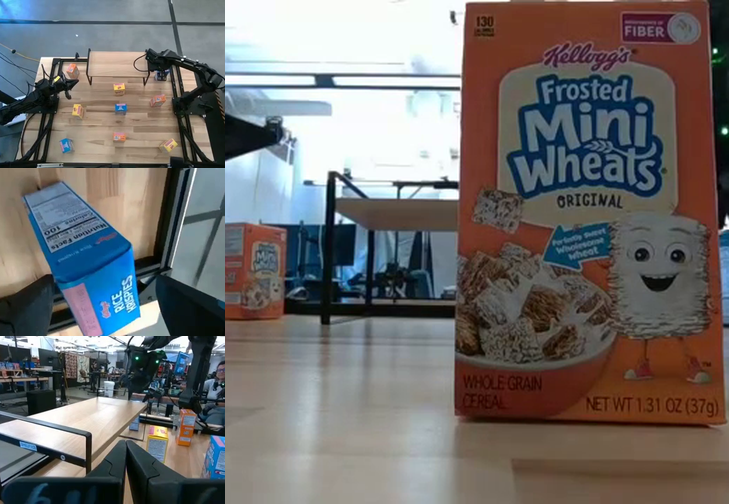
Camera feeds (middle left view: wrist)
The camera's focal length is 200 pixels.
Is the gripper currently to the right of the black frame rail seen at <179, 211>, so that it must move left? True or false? False
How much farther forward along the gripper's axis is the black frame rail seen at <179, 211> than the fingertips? 5.9 inches
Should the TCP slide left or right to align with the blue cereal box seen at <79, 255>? Left
